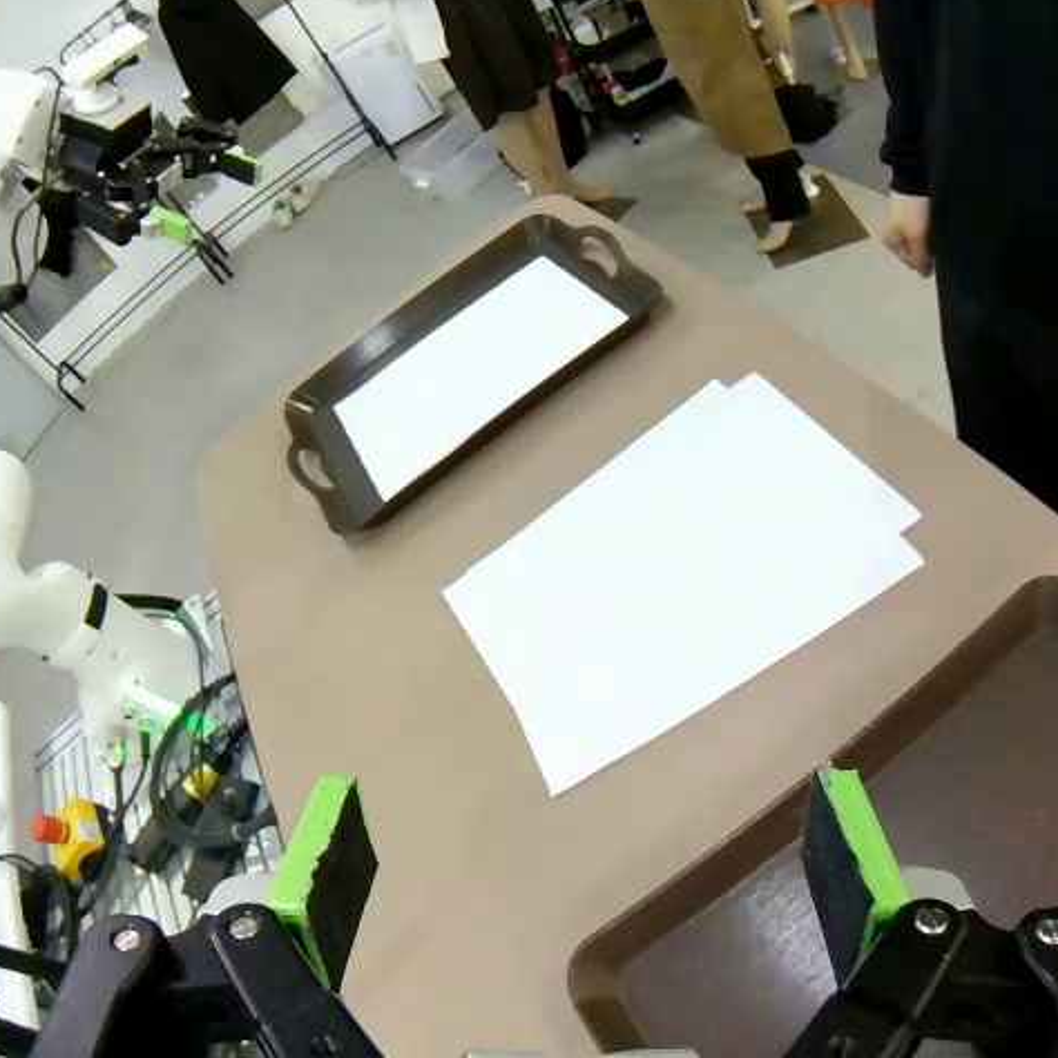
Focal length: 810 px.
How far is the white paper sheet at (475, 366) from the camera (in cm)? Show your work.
Physical span ≈ 29.8 cm
Edge pixels: (360, 454), (584, 284)
Span in pixels = √((584 − 360)² + (454 − 284)²) = 281 px
Depth = focal length × physical span ÷ span in pixels = 810 × 29.8 ÷ 281 = 85.9 cm
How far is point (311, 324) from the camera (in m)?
3.104
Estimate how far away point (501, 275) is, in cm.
90.7
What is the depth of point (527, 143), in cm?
218.3
